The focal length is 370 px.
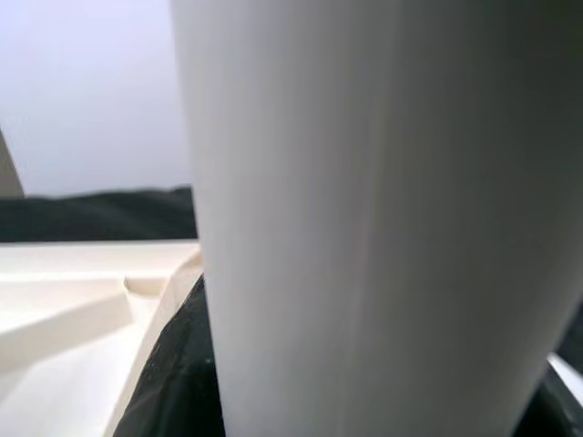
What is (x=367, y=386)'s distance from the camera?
0.06 metres

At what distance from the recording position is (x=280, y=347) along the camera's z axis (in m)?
0.06

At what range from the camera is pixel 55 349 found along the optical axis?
237mm

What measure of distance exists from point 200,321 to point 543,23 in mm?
68

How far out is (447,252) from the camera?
5.1cm

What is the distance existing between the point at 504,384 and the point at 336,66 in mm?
60

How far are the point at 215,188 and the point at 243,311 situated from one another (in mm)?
21

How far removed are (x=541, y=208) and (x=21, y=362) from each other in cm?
28.6

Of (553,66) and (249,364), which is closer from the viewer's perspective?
(553,66)

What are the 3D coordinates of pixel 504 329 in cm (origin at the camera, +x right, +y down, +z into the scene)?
(3.3, 1.8, 5.7)

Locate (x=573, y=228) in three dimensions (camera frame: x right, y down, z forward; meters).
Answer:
(0.039, 0.002, 0.051)

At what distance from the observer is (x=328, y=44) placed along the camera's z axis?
4.4 cm

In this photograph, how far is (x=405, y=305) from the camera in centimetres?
5.4

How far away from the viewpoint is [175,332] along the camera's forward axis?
0.223 ft

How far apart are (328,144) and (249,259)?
0.072ft

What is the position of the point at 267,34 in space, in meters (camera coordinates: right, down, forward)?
(-0.003, -0.022, 0.045)

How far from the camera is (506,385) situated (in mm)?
63

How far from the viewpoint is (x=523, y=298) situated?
0.06 metres

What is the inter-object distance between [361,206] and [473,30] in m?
0.02
